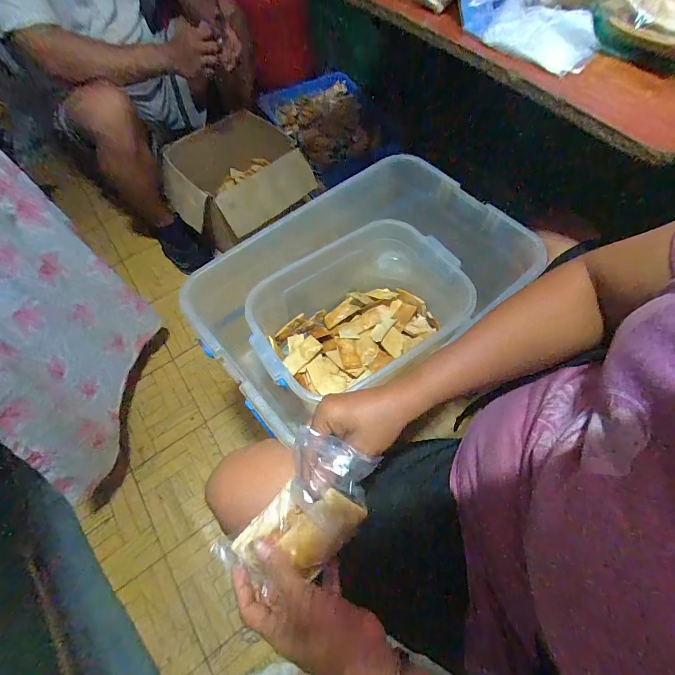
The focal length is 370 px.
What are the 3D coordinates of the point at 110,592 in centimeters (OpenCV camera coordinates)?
(-50.4, 56.6, 82.2)

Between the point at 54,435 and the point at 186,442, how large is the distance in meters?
0.35

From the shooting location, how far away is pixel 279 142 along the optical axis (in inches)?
48.70

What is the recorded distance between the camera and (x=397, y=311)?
744 mm

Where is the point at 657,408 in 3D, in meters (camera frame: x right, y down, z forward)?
(0.176, 0.039, 0.203)

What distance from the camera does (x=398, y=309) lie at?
2.445 feet

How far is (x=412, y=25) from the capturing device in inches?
19.80

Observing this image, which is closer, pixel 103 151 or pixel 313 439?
pixel 313 439

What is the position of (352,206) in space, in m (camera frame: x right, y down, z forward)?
(0.027, -0.238, 0.673)

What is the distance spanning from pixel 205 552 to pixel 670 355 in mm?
934

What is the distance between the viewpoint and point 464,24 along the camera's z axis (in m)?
0.48

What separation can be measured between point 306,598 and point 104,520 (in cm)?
80.6

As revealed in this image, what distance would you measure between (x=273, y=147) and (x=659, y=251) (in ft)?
3.98

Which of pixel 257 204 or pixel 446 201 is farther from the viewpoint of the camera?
pixel 257 204

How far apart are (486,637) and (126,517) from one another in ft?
2.76

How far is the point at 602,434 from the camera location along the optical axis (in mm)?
229

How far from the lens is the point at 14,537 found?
785 mm

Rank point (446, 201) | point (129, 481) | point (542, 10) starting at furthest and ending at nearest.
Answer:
point (129, 481) > point (446, 201) > point (542, 10)

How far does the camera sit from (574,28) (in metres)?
0.44

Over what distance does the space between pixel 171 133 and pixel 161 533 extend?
3.886 ft

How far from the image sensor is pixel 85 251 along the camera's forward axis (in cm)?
77.3

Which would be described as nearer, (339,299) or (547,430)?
(547,430)

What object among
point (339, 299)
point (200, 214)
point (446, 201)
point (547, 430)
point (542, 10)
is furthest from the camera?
point (200, 214)
